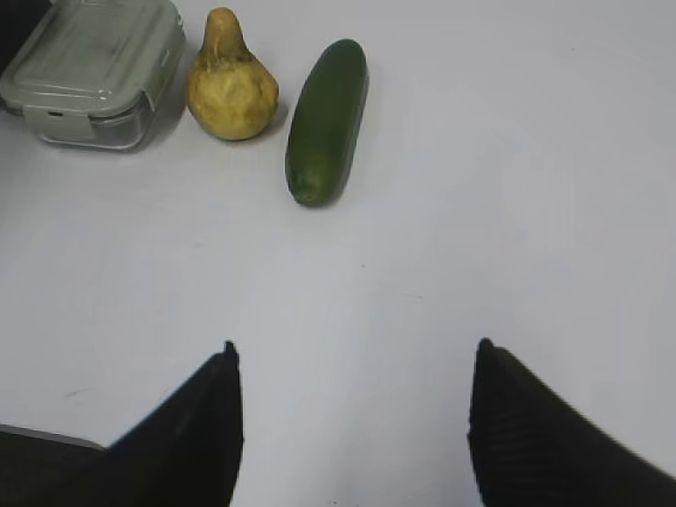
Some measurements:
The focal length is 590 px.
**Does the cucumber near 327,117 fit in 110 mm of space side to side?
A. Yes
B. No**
A

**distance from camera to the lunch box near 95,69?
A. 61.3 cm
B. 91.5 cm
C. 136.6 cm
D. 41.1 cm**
D

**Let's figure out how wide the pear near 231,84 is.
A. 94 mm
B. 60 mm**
B

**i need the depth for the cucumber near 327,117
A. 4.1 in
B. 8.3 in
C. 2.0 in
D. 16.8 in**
D

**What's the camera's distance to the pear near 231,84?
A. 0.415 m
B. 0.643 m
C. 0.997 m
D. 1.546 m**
A

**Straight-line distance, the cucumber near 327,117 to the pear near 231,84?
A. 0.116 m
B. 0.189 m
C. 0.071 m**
C

